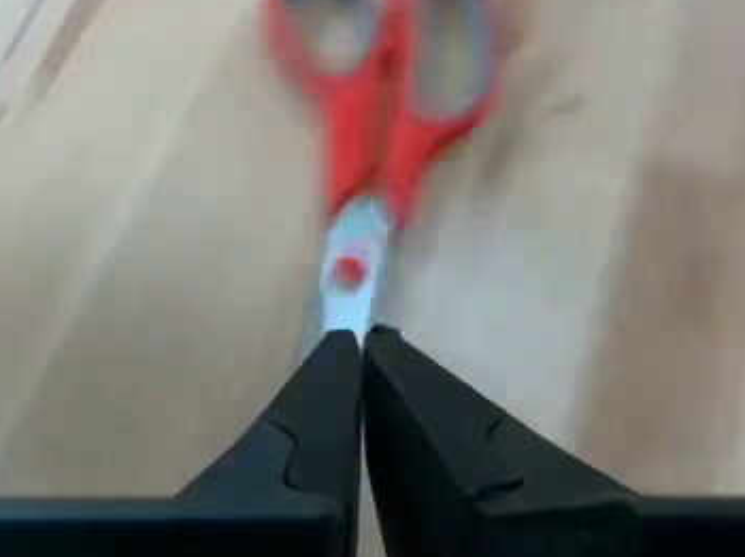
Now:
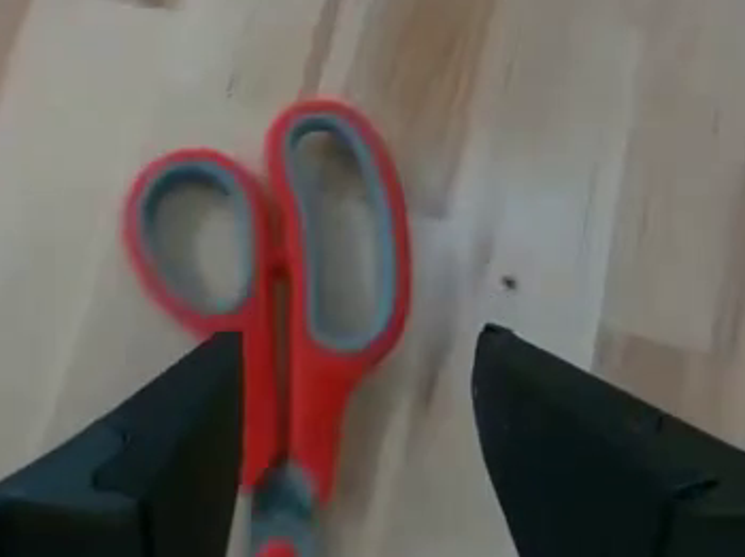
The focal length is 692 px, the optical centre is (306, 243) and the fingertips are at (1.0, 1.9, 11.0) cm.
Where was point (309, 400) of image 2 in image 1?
[399, 144]
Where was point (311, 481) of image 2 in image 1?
[392, 212]
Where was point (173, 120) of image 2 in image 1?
out of view
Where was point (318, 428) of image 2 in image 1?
[402, 167]
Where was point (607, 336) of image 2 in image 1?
[646, 158]
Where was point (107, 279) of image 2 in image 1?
[239, 47]
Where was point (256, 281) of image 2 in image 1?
[369, 58]
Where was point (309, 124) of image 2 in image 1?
out of view
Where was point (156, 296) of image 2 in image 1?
[281, 59]
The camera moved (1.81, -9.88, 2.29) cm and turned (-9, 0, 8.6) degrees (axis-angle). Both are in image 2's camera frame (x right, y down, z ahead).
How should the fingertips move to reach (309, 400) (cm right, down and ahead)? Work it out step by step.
Same point in image 1: (399, 144)
Lens distortion: small
Without the rotation = (399, 144) rotated by (9, 0, -8.6) degrees = (378, 16)
Parallax in y = 16 - 400 = -384 px
Pixels from centre = 16 - 243 = -227 px
Depth = (focal length × move down - pixels from centre × move ahead) / parallax = (692 × (-9.88) - (-227) × 2.29) / (-384) = (-6836.96 - (-519.83)) / (-384) = -6317.13 / (-384) = 16.5 cm
Right of the camera = (x - centre x) × depth / focal length = (309 - 306) × 16.5 / 692 = 0.1 cm
Down from the camera = (y - centre y) × depth / focal length = (400 - 243) × 16.5 / 692 = 3.7 cm
From the fingertips = (right, down, depth) - fingertips = (0.1, 3.7, 16.5) - (1.0, 1.9, 11.0) = (-0.9, 1.8, 5.5) cm
Between the fingers? no
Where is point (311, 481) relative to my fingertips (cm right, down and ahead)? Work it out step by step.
Same point in image 1: (392, 212)
Lens distortion: small
Without the rotation = (392, 212) rotated by (9, 0, -8.6) degrees = (380, 89)
Parallax in y = 89 - 481 = -392 px
Pixels from centre = 89 - 243 = -154 px
Depth = (focal length × move down - pixels from centre × move ahead) / parallax = (692 × (-9.88) - (-154) × 2.29) / (-392) = (-6836.96 - (-352.66)) / (-392) = -6484.3 / (-392) = 16.5 cm
Right of the camera = (x - centre x) × depth / focal length = (311 - 306) × 16.5 / 692 = 0.1 cm
Down from the camera = (y - centre y) × depth / focal length = (481 - 243) × 16.5 / 692 = 5.7 cm
From the fingertips = (right, down, depth) - fingertips = (0.1, 5.7, 16.5) - (1.0, 1.9, 11.0) = (-0.9, 3.8, 5.5) cm
Between the fingers? no
